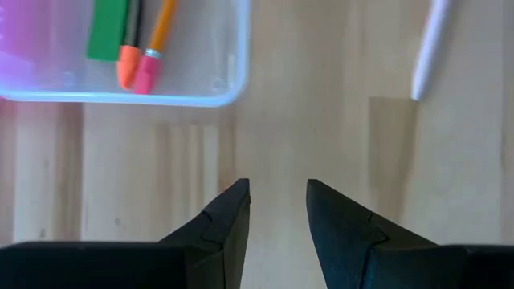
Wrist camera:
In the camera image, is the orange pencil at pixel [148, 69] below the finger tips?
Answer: No.
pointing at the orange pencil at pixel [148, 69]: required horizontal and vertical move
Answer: Approximately 7.6 centimeters left and 4.6 centimeters up.
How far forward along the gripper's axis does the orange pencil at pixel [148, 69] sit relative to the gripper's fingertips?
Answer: Something like 6.5 centimeters.
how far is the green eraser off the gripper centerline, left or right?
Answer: Probably 10.6 centimeters left.
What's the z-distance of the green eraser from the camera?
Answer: Estimated at 15.6 centimeters.
